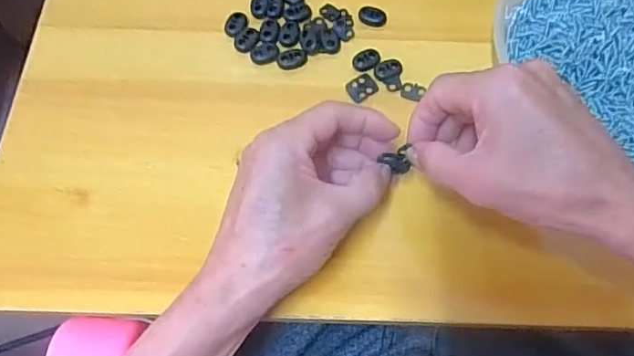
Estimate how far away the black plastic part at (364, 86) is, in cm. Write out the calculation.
Opposite edges: (349, 97), (375, 80)
True span ≈ 2.3 cm
Apparent span = √((375 − 349)² + (97 − 80)²) = 31 px
Focal length ≈ 530 px
Distance = focal length × true span / apparent span = 530 × 2.3 / 31 = 39.3 cm
